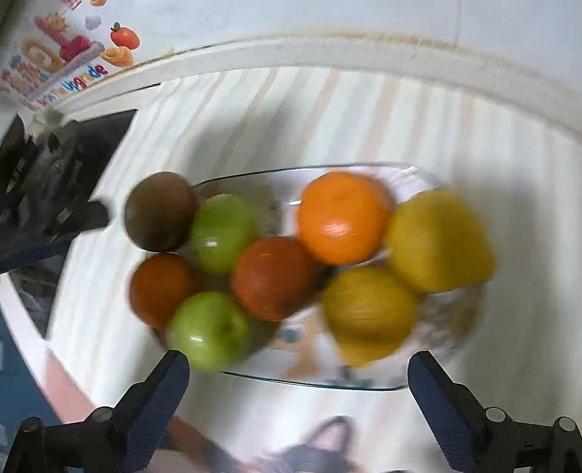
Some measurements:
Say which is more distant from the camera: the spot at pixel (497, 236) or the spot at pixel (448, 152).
the spot at pixel (448, 152)
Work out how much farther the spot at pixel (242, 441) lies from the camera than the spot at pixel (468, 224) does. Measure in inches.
2.3 inches
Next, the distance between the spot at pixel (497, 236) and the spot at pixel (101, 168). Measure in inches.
20.1 inches
